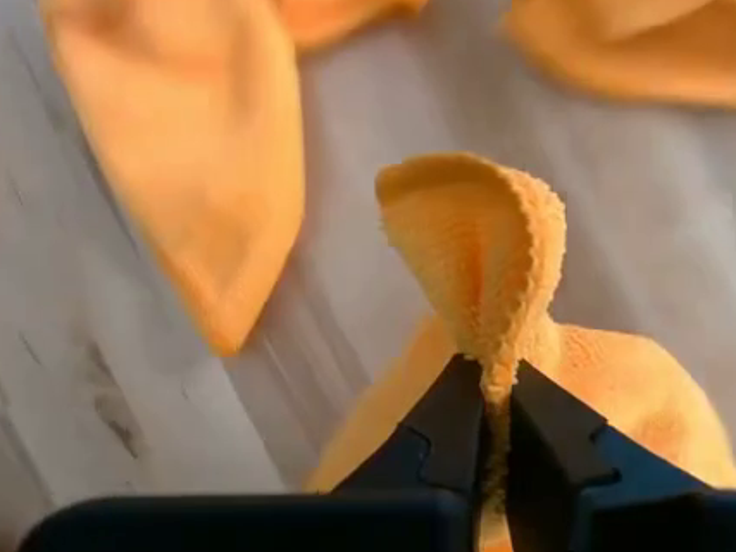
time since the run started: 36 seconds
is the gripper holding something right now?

yes, it is

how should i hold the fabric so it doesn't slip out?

pinch a thick fold firmly

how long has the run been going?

it's been going for 36 seconds.

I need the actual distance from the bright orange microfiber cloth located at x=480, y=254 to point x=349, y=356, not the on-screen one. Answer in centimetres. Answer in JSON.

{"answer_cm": 14.5}

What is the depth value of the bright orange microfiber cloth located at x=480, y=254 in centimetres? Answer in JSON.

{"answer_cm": 10.4}

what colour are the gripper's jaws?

the gripper's jaws are black.

